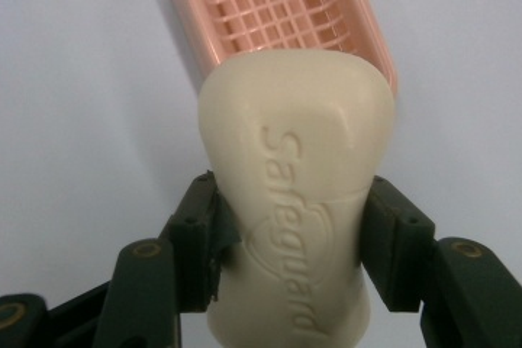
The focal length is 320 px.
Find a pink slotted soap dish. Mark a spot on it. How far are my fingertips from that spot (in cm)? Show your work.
Where the fingertips would meet: at (283, 192), depth ≈ 11.2 cm
Pink slotted soap dish: at (293, 28), depth ≈ 17.5 cm
Ahead = object depth − fingertip depth = 17.5 − 11.2 = 6.3 cm
Right of the fingertips ≈ 1.0 cm
Down from the fingertips ≈ -8.8 cm
Distance = √(ahead² + right² + down²) = √(6.3² + 1.0² + (-8.8)²) = 10.9 cm
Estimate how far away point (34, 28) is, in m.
0.157
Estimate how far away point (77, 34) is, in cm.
16.1
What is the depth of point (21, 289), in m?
0.152
